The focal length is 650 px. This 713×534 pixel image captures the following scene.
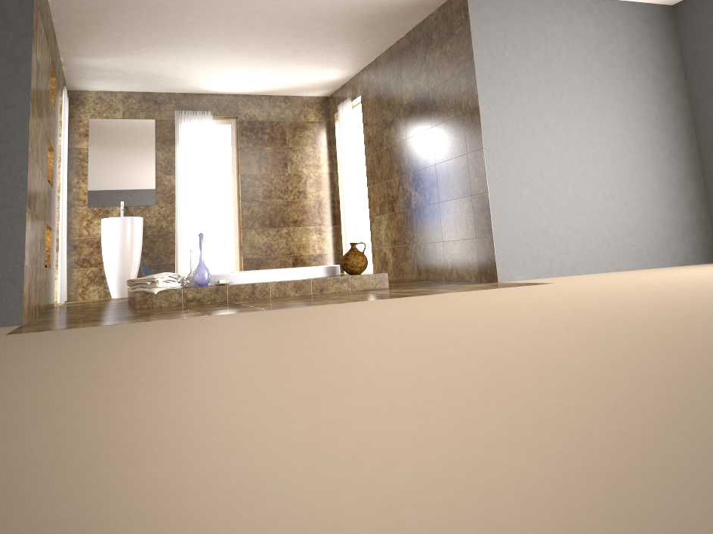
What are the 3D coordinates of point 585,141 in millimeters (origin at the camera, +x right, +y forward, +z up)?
(2008, 5613, 1082)

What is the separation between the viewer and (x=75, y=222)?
25.3 ft

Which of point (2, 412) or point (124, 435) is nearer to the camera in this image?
point (124, 435)

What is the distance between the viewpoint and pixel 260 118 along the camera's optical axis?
848cm

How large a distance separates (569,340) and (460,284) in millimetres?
3465

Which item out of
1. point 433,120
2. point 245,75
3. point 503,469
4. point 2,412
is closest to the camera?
point 503,469

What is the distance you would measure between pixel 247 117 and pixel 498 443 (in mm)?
7953

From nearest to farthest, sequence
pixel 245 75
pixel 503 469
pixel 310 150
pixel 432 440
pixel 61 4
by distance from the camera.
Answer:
pixel 503 469, pixel 432 440, pixel 61 4, pixel 245 75, pixel 310 150

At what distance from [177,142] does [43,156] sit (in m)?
3.13

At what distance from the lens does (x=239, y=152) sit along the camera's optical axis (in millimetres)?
8408

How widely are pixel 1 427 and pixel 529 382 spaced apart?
3.21 feet

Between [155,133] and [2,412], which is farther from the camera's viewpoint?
[155,133]

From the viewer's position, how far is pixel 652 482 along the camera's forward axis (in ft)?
2.50

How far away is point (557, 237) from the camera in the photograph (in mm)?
5474

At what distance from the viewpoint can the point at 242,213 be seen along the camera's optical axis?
27.5 ft

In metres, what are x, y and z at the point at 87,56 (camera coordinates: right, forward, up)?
(-2.78, 6.46, 2.15)

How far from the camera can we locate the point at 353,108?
326 inches

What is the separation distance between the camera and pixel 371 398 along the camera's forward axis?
1.29 meters

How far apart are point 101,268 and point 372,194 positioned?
3284mm

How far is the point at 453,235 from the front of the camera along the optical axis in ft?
19.2

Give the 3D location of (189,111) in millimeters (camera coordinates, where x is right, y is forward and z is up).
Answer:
(-2131, 8125, 1960)

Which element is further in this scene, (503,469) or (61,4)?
(61,4)

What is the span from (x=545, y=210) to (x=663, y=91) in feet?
6.02
